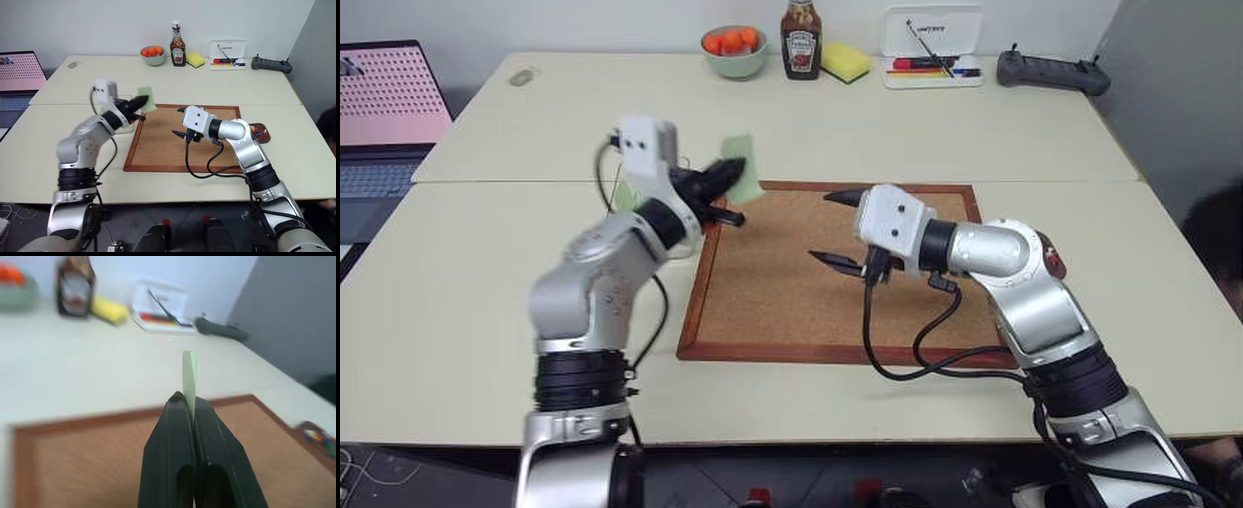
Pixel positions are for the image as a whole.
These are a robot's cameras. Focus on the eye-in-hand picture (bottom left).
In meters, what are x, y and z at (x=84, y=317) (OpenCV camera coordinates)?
(-0.190, -0.150, 0.464)

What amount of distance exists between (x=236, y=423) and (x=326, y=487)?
0.446 ft

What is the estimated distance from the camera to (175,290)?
664 mm

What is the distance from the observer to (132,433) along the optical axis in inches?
9.21

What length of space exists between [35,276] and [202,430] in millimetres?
544

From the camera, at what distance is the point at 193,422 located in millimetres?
73

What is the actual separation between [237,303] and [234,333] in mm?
171

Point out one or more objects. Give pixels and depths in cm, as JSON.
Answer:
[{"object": "pushpins", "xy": [317, 437], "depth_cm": 36.9}]

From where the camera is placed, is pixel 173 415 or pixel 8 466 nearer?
pixel 173 415

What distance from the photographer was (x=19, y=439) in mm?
183

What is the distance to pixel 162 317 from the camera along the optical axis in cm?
64.2

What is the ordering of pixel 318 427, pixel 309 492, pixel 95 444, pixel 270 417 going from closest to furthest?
pixel 95 444, pixel 309 492, pixel 270 417, pixel 318 427

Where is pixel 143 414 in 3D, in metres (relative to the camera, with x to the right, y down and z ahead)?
(-0.031, 0.039, 0.264)

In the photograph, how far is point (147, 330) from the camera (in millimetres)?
544

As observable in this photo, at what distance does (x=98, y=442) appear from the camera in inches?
8.29

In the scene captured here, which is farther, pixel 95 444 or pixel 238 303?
pixel 238 303

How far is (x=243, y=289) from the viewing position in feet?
2.74

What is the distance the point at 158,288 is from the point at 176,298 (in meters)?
0.08
